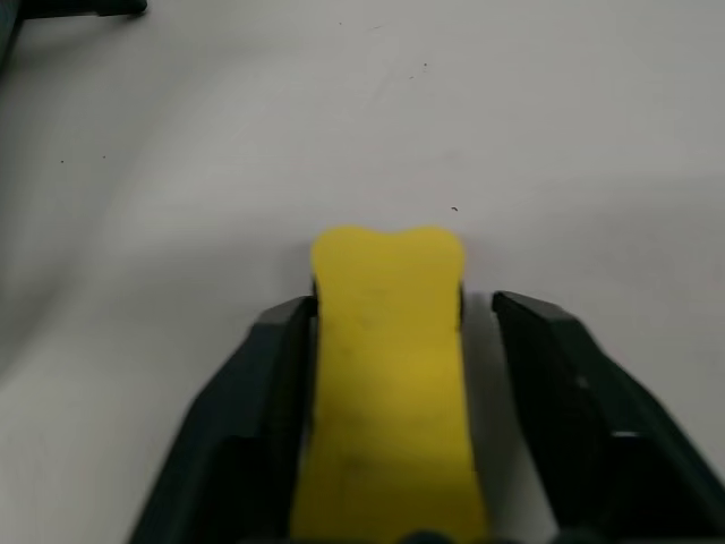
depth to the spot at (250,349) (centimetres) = 7.4
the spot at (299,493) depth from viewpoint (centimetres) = 7.6
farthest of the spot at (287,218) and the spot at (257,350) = spot at (287,218)
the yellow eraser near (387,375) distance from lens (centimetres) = 8.8
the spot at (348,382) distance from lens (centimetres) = 8.7
